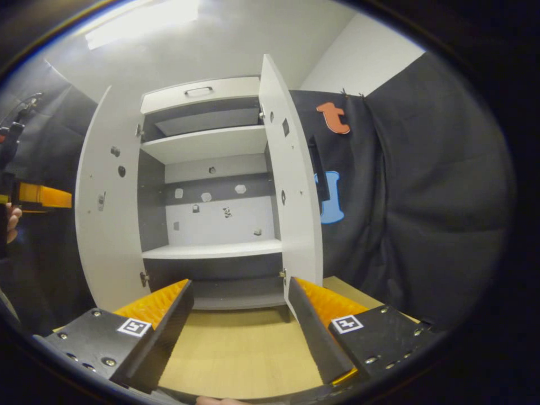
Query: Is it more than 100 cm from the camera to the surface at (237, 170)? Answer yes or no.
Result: No
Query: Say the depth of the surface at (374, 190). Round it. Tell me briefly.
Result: 95 cm from the camera.
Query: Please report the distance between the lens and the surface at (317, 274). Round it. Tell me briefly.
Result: About 26 cm from the camera.
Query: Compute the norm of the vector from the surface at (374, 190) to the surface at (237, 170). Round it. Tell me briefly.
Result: Roughly 80 cm.
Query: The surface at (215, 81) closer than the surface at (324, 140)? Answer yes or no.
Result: Yes
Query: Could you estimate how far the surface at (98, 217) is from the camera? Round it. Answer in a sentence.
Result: The surface at (98, 217) sits about 28 cm away.
